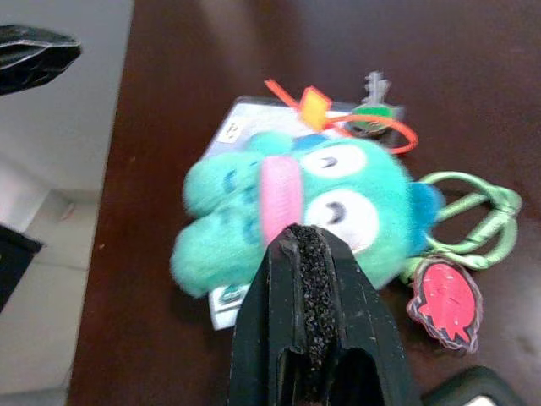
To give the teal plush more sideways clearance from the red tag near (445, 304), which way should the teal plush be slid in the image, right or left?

Left.

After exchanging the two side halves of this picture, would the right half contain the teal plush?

No.

